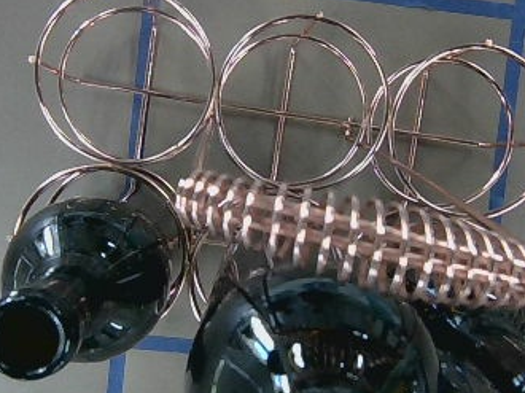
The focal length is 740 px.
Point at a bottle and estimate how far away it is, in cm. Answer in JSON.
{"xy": [86, 263], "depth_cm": 28.4}
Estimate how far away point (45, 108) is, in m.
0.46
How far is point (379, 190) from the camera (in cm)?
48.1
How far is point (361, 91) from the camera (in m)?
0.47
